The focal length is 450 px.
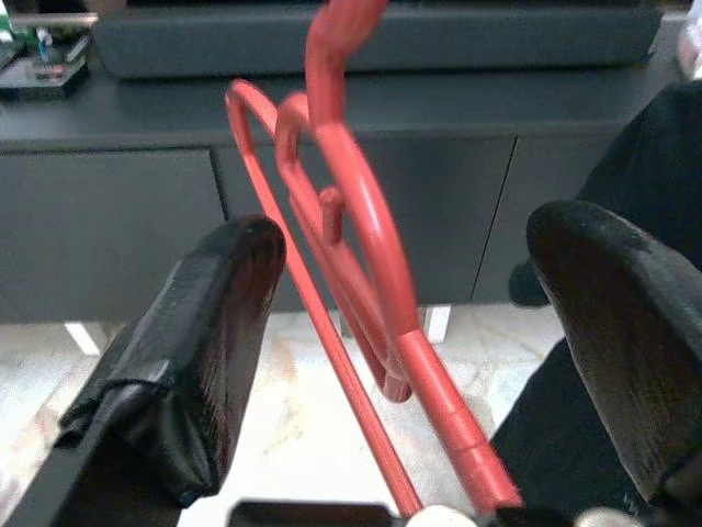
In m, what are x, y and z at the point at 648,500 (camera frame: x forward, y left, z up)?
(0.066, -0.044, -0.036)

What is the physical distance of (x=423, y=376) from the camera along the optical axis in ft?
0.282

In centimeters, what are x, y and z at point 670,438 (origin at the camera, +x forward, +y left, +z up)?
(6.2, -4.4, -2.5)

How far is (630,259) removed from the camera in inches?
2.73

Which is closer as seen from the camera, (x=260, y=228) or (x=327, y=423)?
(x=260, y=228)

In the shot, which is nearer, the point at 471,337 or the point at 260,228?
the point at 260,228

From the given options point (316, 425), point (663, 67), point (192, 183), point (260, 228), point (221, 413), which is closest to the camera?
point (221, 413)

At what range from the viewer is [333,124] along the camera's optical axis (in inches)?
4.16

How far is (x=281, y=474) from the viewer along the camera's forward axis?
0.788m

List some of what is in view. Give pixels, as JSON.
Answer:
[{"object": "red hanger", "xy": [351, 219]}]

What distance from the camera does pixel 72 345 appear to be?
1004mm

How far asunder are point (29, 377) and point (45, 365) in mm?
36

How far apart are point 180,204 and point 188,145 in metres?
0.087

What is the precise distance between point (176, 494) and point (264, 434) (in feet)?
2.771

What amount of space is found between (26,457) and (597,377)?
1047 millimetres

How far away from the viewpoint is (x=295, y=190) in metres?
0.162

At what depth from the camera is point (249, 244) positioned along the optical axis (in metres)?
0.082

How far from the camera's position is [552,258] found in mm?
93
